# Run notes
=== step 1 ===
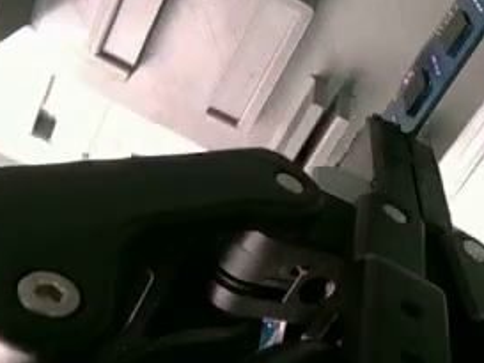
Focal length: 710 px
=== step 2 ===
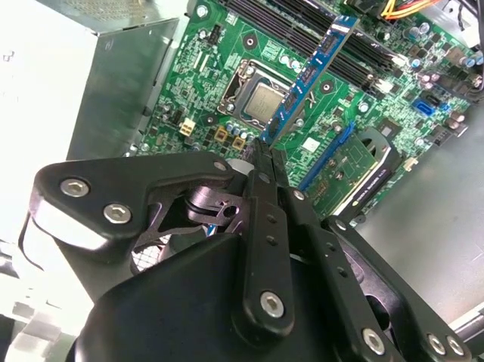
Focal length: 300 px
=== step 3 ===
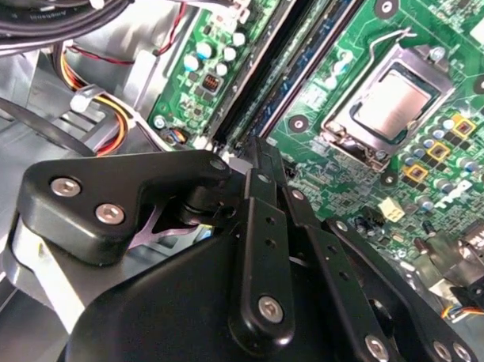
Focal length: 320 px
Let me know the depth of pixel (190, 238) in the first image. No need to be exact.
The distance between the lens and pixel (190, 238) in the first image is 10 centimetres.

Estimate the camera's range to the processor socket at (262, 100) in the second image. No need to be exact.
The camera is separated from the processor socket at (262, 100) in the second image by 26 centimetres.

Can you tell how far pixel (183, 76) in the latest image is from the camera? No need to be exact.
The z-distance from the camera to pixel (183, 76) in the latest image is 18 centimetres.

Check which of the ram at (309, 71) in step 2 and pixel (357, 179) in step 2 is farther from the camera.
For the ram at (309, 71) in step 2 versus pixel (357, 179) in step 2, the deeper object is pixel (357, 179) in step 2.

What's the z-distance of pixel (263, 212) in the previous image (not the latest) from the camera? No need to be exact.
Pixel (263, 212) in the previous image (not the latest) lies at roughly 10 centimetres from the camera.

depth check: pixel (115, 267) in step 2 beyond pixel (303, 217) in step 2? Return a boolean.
False

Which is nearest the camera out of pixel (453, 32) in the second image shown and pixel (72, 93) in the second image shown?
Of pixel (453, 32) in the second image shown and pixel (72, 93) in the second image shown, the camera is closer to pixel (72, 93) in the second image shown.

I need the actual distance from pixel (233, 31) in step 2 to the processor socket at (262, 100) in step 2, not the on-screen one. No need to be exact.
The segment joining pixel (233, 31) in step 2 and the processor socket at (262, 100) in step 2 has a length of 6 centimetres.

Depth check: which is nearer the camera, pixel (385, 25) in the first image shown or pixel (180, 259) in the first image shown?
Measured from the camera, the closer of pixel (385, 25) in the first image shown and pixel (180, 259) in the first image shown is pixel (180, 259) in the first image shown.

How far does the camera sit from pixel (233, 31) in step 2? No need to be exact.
From where the picture was taken, pixel (233, 31) in step 2 is about 24 centimetres away.

